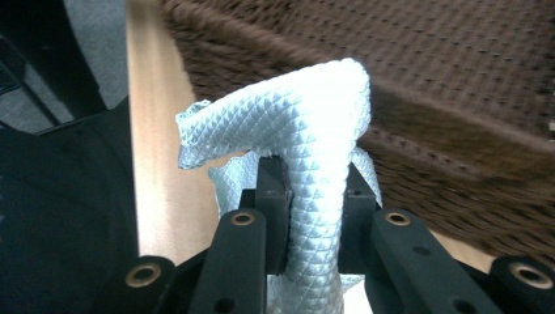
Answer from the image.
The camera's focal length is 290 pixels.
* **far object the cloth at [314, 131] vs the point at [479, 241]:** the point at [479, 241]
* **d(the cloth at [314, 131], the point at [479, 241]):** 19 cm
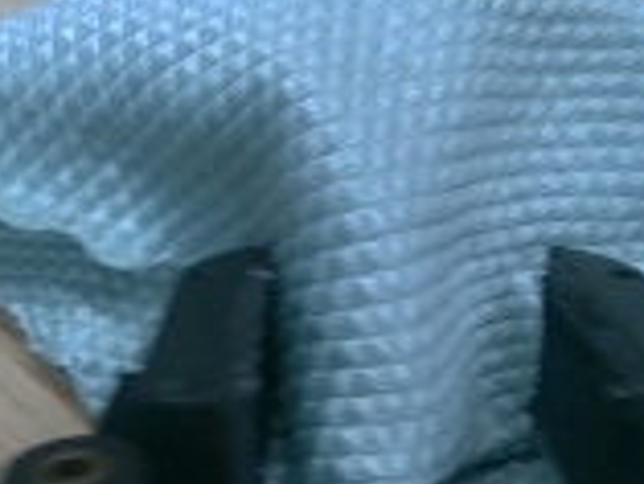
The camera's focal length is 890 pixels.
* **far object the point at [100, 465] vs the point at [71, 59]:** the point at [71, 59]
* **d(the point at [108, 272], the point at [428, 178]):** 4 cm
